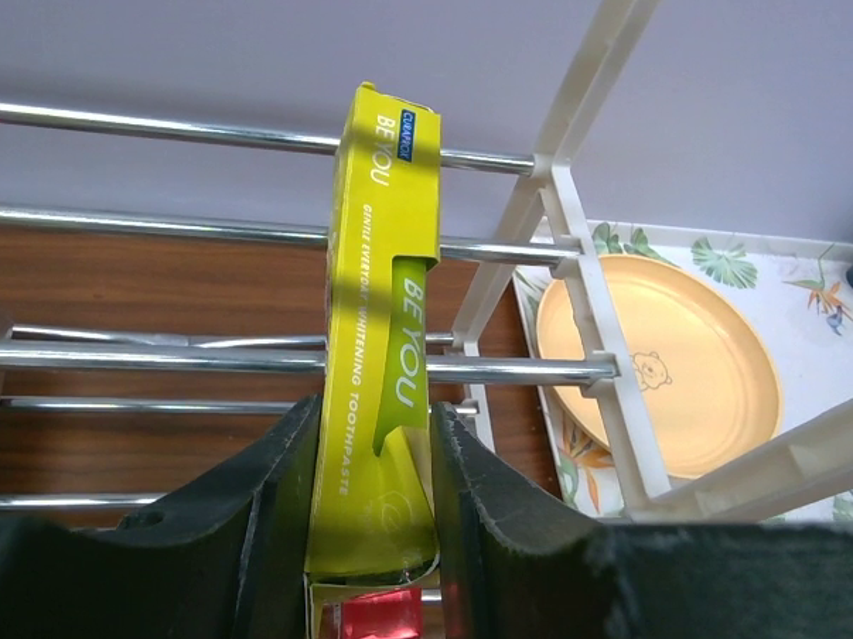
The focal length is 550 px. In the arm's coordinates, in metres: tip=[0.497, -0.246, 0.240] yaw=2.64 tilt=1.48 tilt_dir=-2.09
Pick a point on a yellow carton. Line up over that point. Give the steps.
Yellow carton: at (369, 523)
Where the gripper would land: (379, 417)
Error right in the picture: about -0.003 m
Error up in the picture: about -0.030 m
Picture right, in the arm's axes = (cos(yaw), sin(yaw)) = (cos(2.64), sin(2.64)) = (-0.877, 0.481)
Picture up, in the arm's axes = (-sin(yaw), cos(yaw)) = (-0.481, -0.877)
Move = error right * picture right + error up * picture up = -0.003 * (-0.877, 0.481) + (-0.030) * (-0.481, -0.877) = (0.017, 0.025) m
New position = tip + move = (0.497, -0.246) + (0.017, 0.025) = (0.514, -0.221) m
Length of the move = sqrt(0.017^2 + 0.025^2) = 0.030 m
Lined up before the move (within 0.02 m)? 0.030 >= 0.02, so no
